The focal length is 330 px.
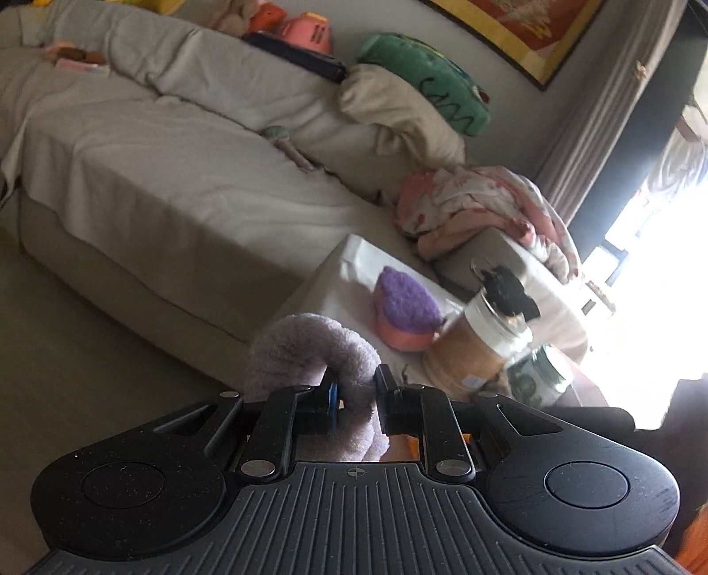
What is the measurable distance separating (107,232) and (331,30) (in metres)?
1.075

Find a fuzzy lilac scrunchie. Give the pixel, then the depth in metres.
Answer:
(310, 354), 0.128 metres

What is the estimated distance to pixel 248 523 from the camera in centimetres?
4.6

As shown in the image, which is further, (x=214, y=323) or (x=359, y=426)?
(x=214, y=323)

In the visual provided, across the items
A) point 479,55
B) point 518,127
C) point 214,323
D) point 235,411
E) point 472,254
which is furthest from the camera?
point 518,127

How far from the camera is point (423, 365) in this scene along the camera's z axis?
13.99 inches

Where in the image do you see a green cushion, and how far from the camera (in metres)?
(429, 84), 0.875 metres

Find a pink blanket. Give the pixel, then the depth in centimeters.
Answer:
[478, 208], 78.0 centimeters

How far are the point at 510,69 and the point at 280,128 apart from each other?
95.4 centimetres

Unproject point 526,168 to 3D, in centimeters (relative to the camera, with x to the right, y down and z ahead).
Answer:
(70.4, -52.4, 117.4)

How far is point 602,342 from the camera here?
2.129 meters

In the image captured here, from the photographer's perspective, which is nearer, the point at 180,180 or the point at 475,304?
the point at 475,304

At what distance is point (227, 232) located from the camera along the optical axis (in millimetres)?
512

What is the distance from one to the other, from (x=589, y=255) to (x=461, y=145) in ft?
2.325

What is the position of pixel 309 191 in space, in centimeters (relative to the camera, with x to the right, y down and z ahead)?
(-11.2, -25.2, 77.7)

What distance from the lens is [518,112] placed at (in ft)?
3.600

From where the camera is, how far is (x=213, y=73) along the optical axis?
86.0 centimetres

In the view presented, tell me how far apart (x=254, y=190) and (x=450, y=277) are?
488 mm

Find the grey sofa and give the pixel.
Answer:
(155, 186)

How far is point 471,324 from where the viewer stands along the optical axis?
1.044ft

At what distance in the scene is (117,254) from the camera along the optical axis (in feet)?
1.717
